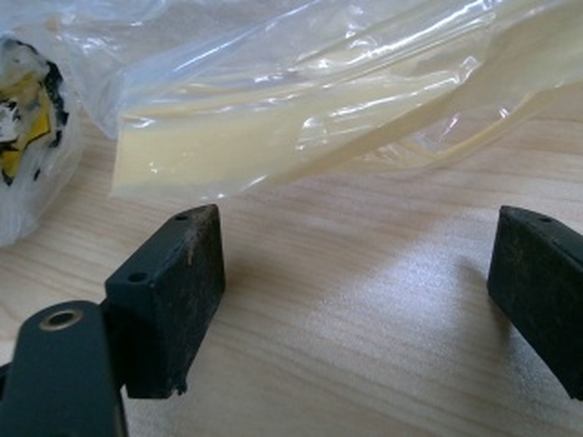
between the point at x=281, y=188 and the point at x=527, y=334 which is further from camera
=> point at x=281, y=188
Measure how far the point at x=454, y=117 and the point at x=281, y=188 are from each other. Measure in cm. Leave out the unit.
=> 6.3
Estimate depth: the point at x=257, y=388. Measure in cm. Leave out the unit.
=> 9.4
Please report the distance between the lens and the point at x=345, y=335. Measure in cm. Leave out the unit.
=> 9.7
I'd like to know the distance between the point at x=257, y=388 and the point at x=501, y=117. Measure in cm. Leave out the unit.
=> 11.3
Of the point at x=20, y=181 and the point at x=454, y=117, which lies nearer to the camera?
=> point at x=20, y=181
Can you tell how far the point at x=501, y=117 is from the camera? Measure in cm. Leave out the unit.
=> 12.7
